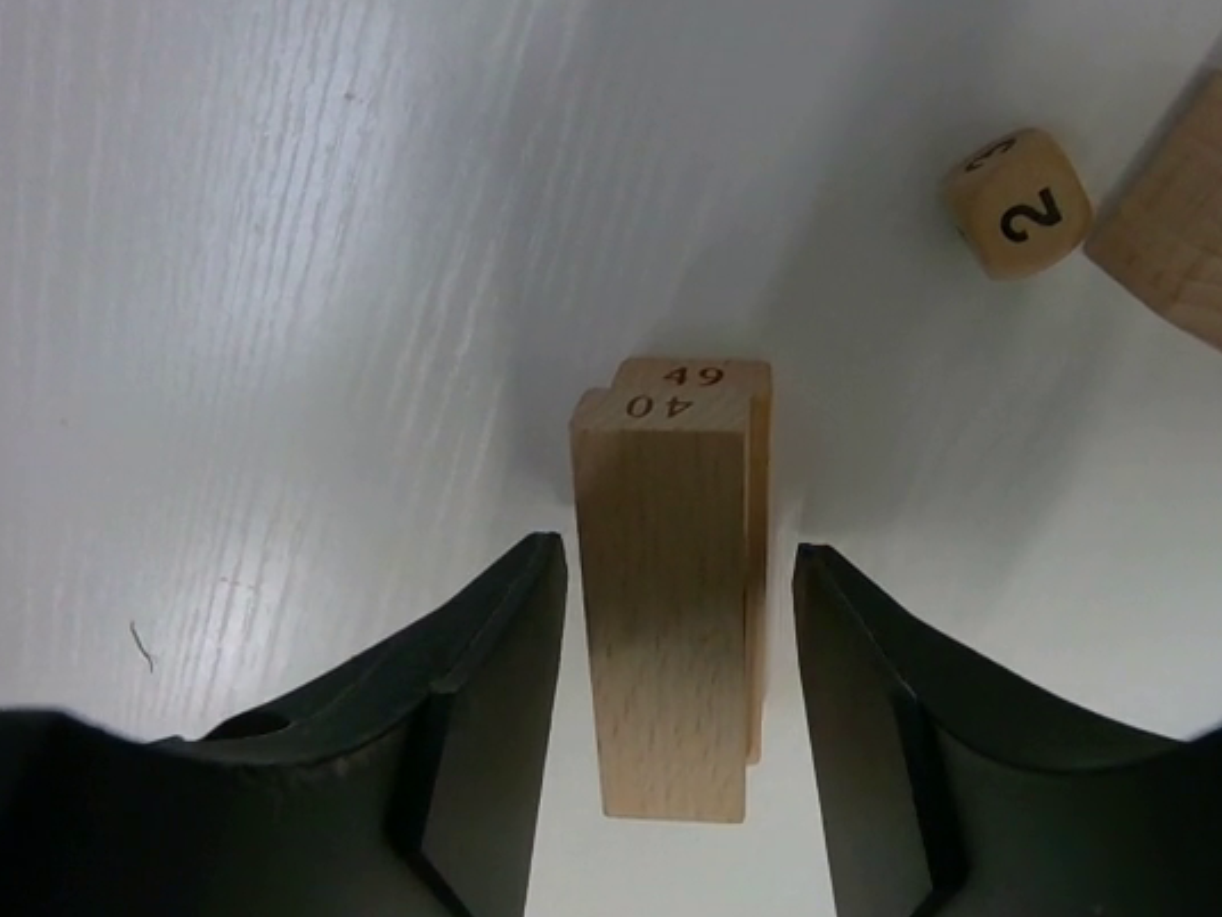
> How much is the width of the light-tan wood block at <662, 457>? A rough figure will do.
roughly 2 cm
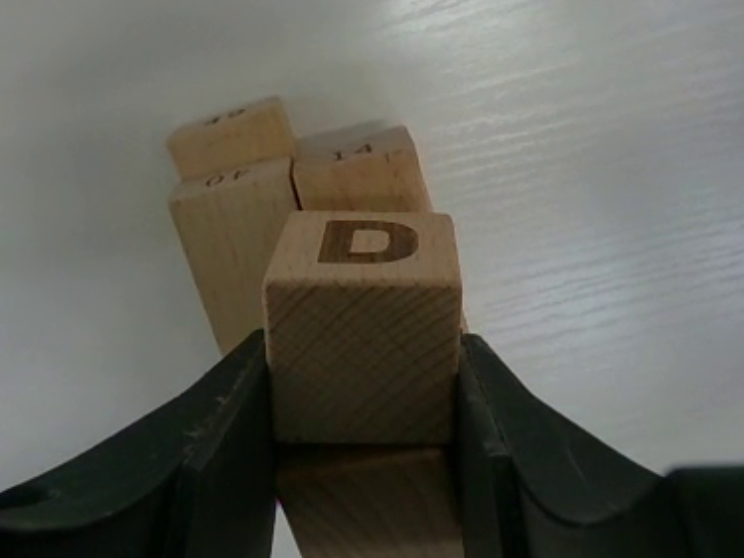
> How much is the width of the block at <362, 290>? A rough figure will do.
roughly 3 cm
